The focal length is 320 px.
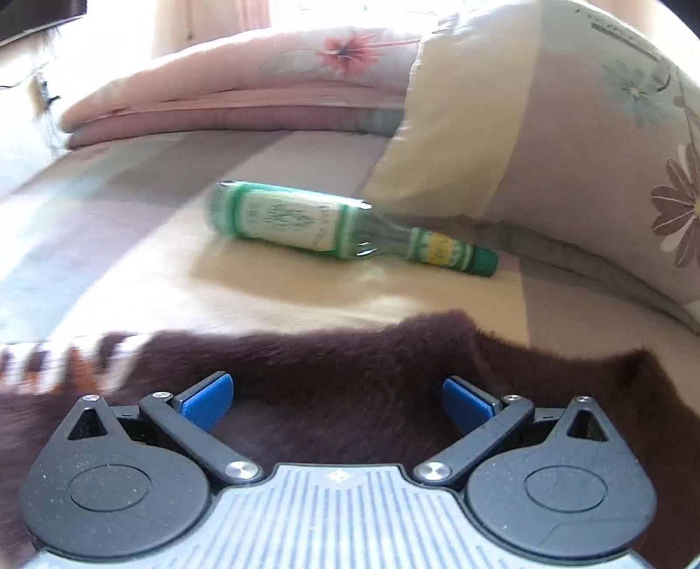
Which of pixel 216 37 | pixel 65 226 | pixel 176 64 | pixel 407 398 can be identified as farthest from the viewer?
pixel 216 37

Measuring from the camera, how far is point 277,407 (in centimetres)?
15.0

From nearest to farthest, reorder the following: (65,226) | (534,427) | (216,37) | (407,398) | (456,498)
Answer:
(456,498)
(534,427)
(407,398)
(65,226)
(216,37)

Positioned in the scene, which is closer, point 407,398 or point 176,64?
point 407,398

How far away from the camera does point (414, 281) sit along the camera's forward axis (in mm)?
231

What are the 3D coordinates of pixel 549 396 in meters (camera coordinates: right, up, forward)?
(0.097, -0.044, 0.122)

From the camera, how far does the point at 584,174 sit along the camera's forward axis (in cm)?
18.9

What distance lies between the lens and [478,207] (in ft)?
0.830

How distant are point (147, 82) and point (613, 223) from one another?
842mm

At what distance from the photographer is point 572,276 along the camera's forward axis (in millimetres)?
231

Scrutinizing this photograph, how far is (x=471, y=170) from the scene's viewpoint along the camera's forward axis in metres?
0.235

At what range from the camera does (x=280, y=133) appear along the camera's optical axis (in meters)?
0.484

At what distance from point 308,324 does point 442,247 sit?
12.0 centimetres

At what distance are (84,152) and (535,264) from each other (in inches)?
38.46

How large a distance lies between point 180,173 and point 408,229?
1.067 feet

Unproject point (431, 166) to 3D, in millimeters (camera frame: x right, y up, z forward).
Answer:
(78, 113, 251)

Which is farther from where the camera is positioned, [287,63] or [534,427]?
[287,63]

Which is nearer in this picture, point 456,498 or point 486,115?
point 456,498

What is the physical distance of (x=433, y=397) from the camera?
149mm

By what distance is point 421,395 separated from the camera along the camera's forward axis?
0.151 meters

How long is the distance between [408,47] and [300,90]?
0.195m

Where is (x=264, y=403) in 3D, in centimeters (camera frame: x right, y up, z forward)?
(-3.7, -5.1, 15.2)

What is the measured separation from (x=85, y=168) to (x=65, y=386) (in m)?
0.582
